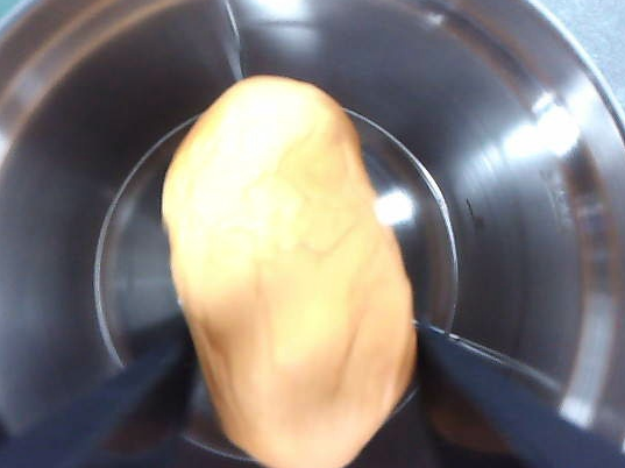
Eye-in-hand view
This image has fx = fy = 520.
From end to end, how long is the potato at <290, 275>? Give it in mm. 74 mm
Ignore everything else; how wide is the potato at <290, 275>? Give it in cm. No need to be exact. 4 cm
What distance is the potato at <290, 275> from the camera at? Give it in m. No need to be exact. 0.09 m
